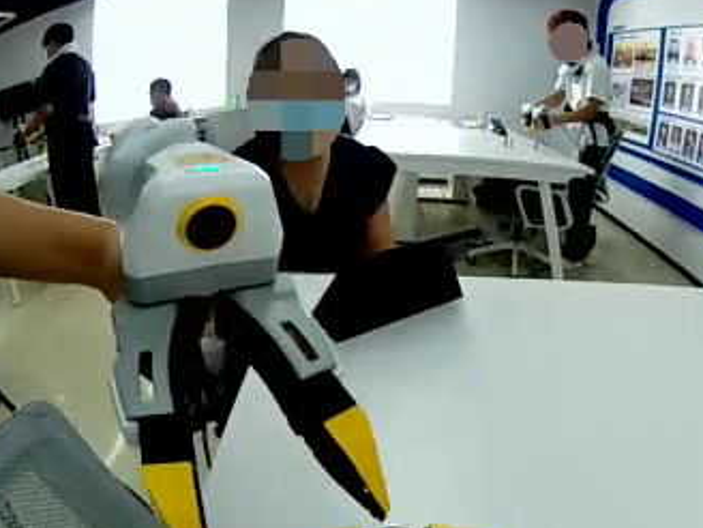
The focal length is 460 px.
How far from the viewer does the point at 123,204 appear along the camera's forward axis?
18.6cm

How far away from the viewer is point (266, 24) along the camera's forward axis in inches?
162.91

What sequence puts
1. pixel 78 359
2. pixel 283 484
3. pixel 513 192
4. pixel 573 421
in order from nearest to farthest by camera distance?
pixel 283 484, pixel 573 421, pixel 78 359, pixel 513 192

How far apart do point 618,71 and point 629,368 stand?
4.08 metres

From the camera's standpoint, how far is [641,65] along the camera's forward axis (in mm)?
3003

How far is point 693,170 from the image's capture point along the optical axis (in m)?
2.46

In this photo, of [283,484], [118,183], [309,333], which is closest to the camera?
[118,183]

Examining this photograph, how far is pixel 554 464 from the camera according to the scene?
360mm

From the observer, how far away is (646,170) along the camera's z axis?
10.165 feet

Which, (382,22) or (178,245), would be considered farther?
(382,22)

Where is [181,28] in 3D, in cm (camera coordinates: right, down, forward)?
(-188.0, -257.2, 420.6)

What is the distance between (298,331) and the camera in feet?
0.70

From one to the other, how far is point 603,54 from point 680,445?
4549mm

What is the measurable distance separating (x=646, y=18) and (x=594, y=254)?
2150mm

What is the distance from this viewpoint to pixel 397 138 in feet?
8.42

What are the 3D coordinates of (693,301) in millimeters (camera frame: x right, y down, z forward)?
(629, 52, 664)

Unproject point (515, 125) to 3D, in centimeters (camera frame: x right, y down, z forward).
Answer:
(160.9, -143.3, 421.7)

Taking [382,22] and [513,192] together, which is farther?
[382,22]

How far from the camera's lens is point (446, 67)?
4.12 meters

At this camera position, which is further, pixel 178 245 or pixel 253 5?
pixel 253 5

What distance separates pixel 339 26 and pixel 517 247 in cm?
299.4

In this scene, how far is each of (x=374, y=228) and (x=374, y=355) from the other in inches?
16.04

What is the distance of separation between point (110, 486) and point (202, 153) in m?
0.24
